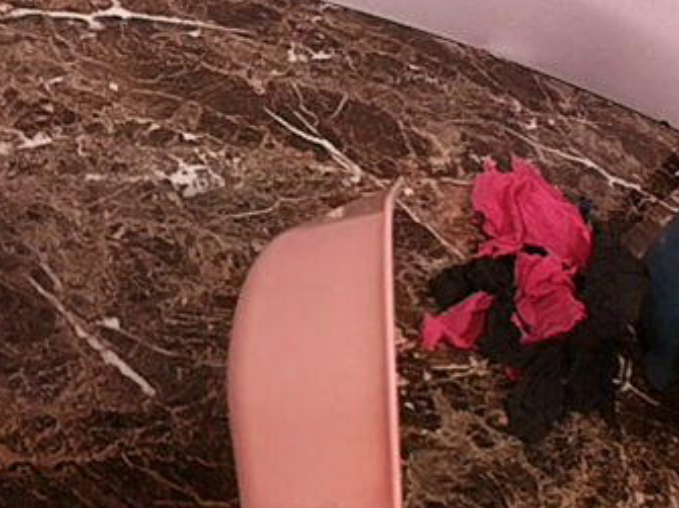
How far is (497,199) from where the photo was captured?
48.7cm

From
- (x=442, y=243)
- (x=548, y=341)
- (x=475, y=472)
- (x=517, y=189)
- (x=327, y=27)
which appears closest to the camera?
(x=475, y=472)

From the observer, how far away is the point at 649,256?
50.5 cm

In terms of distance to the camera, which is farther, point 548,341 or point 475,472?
point 548,341

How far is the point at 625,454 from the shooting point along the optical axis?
426mm

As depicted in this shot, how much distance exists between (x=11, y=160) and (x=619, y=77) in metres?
0.70

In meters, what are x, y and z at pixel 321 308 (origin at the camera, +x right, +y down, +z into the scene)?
(-0.003, 0.010, 0.126)

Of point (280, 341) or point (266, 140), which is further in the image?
point (266, 140)

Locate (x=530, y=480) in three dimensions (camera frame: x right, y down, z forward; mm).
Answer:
(111, 129, 376)

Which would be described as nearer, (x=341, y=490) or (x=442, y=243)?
(x=341, y=490)

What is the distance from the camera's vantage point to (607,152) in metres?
0.68

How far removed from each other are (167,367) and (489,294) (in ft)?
0.68

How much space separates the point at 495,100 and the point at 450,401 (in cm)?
34.2

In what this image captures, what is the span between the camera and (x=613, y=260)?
0.47 metres

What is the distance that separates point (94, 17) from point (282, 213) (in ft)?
0.66

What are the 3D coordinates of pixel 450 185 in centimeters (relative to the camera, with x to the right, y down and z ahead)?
(8.2, -5.2, 51.1)

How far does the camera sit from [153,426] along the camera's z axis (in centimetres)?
29.9

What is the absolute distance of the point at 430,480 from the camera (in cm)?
34.7

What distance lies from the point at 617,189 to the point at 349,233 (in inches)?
22.78

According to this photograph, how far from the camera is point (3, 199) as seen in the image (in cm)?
33.4

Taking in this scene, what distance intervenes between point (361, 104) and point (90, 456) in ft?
1.11

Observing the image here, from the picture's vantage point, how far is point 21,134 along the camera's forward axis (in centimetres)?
36.4

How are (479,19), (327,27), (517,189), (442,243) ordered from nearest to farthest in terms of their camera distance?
1. (442,243)
2. (517,189)
3. (327,27)
4. (479,19)
